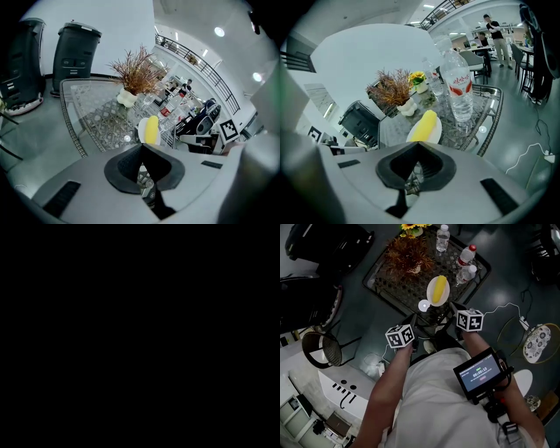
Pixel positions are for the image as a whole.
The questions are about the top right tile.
point (399,73) to the plate @ (435,131) depth separation (mm) = 79
point (397,55) to the corn @ (423,126) depth separation (mm) = 1210
point (428,69) to point (455,112) depth separation (mm) = 117
point (386,124) to point (452,68) depth separation (mm) = 368
viewer distance to point (436,135) (mm) = 208
